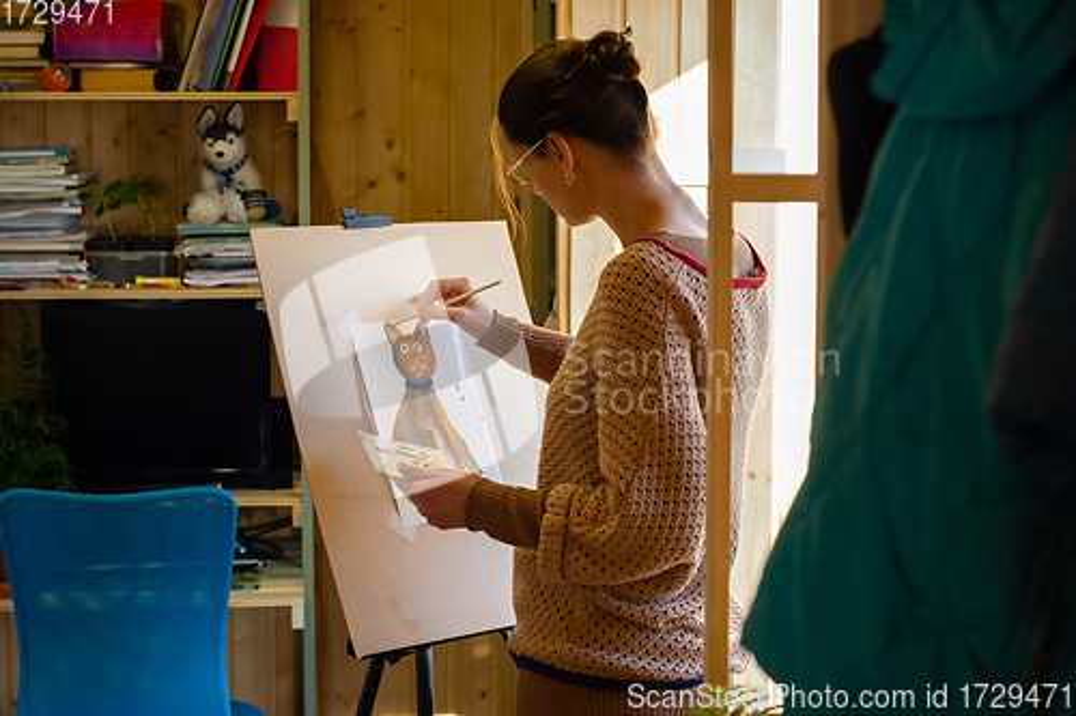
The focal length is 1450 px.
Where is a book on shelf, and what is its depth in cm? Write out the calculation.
Position in the image: (222, 228)
Edges: (177, 231), (282, 224)
Size in the image = sqrt((282 - 177)^2 + (231 - 224)^2) = 105 px
Real size: about 20.0 cm
Depth = focal length * real size / size in the image = 1450 * 20.0 / 105 = 276.2 cm
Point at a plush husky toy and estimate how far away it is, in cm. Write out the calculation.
Position in the image: (229, 158)
Edges: (209, 108), (255, 220)
Size in the image = sqrt((255 - 209)^2 + (220 - 108)^2) = 121 px
Real size: about 23.4 cm
Depth = focal length * real size / size in the image = 1450 * 23.4 / 121 = 280.4 cm
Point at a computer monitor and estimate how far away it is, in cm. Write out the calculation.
Position in the image: (168, 392)
Edges: (44, 347), (291, 437)
Size in the image = sqrt((291 - 44)^2 + (437 - 347)^2) = 263 px
Real size: about 50.8 cm
Depth = focal length * real size / size in the image = 1450 * 50.8 / 263 = 280.1 cm
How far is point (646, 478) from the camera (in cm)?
163.5
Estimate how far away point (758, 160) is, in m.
1.533
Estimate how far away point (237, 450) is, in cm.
280.9
